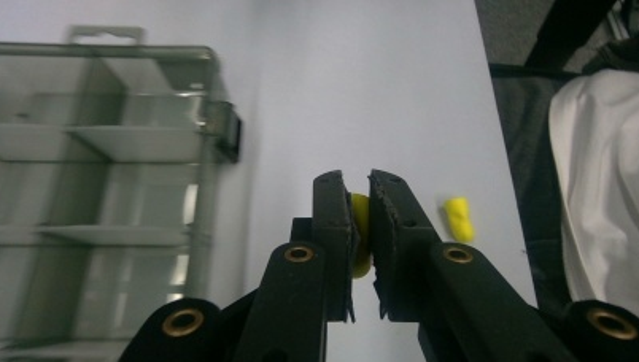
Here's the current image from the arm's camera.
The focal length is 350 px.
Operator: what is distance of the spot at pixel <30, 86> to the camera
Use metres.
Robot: Approximately 0.207 metres.
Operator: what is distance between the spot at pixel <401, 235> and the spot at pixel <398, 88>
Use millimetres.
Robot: Approximately 173 millimetres.
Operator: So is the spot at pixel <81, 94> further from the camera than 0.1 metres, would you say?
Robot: Yes.
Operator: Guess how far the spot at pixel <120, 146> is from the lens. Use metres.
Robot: Approximately 0.183 metres.
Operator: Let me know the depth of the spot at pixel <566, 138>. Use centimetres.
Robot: Approximately 27.8 centimetres.
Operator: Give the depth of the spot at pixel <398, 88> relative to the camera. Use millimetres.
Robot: Approximately 229 millimetres.
